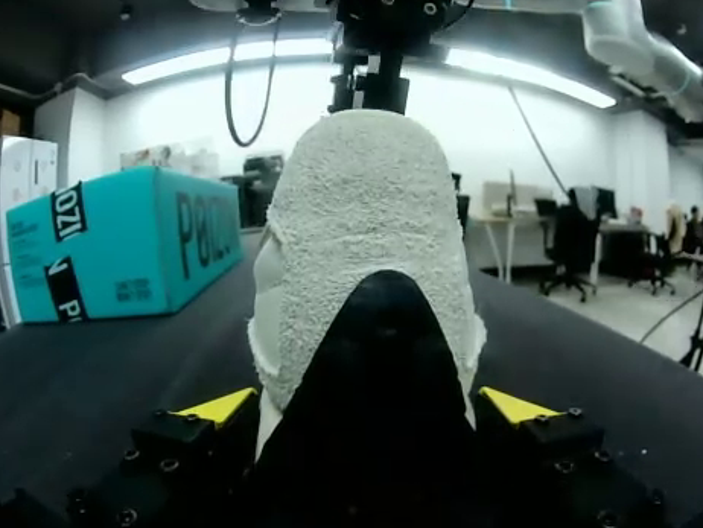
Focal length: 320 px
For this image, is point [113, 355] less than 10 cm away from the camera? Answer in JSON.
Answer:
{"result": false}
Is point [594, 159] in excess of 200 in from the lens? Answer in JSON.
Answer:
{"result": false}
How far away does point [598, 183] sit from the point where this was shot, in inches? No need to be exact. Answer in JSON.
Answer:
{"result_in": 135}
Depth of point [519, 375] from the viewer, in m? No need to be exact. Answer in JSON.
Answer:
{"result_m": 0.16}
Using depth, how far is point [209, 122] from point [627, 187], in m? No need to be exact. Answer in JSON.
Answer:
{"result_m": 5.60}
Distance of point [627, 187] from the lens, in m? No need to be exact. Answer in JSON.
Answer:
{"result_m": 3.38}
